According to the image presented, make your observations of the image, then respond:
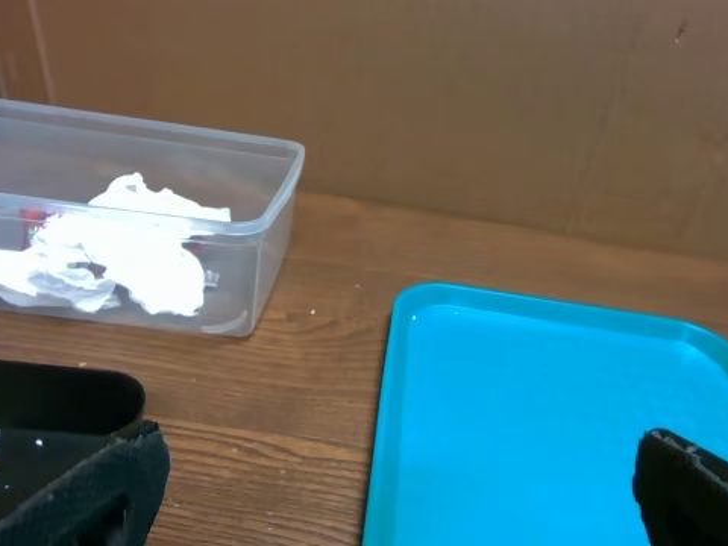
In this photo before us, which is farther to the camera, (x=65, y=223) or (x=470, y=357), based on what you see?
(x=470, y=357)

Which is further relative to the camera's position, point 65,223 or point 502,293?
point 502,293

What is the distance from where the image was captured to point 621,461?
12.00 inches

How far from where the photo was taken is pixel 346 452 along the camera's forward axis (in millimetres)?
294

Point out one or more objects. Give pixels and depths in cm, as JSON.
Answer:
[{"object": "brown cardboard wall", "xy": [524, 91], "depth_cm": 53.1}]

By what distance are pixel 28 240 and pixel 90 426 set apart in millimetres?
133

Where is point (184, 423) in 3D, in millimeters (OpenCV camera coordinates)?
(-106, 90, 301)

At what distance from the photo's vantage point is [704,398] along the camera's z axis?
365 mm

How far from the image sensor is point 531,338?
410mm

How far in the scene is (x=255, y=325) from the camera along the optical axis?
380mm

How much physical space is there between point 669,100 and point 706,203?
143 millimetres

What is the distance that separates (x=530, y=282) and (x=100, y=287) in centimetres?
37.8

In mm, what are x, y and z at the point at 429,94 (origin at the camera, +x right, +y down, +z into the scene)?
(75, -200, 549)

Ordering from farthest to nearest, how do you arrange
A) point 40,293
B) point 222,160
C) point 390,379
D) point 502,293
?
point 222,160 → point 502,293 → point 40,293 → point 390,379

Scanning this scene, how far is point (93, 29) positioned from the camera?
1.856 feet

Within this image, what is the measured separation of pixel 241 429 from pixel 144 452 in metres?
0.22

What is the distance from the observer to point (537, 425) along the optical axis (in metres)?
0.33

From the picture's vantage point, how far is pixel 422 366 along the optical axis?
0.37 meters
